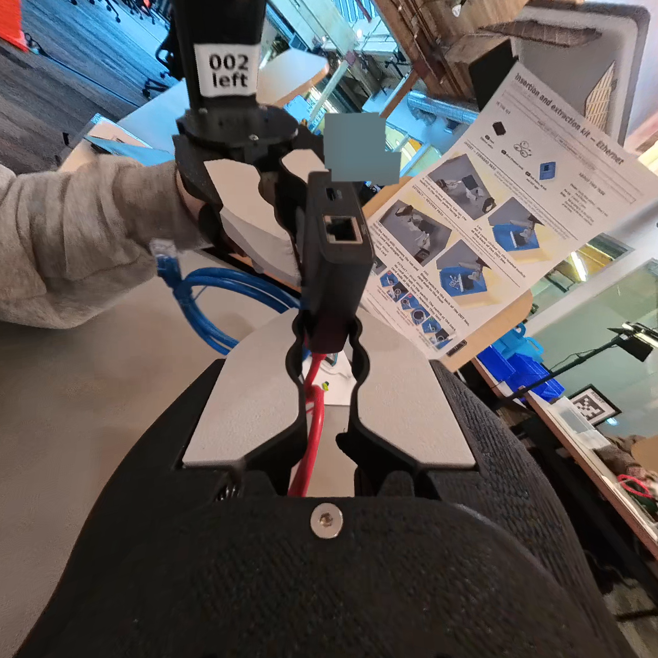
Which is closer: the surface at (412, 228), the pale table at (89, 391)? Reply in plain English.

That's the pale table at (89, 391).

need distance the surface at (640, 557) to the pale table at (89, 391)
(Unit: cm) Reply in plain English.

The distance is about 179.2 cm.

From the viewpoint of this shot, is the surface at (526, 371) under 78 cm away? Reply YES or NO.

NO

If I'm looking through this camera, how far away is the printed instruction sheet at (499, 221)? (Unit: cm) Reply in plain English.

48.5 cm from the camera.

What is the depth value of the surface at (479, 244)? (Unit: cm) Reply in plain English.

I'd say 48.0 cm.

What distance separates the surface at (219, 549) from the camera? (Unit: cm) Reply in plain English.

4.6 cm or so.

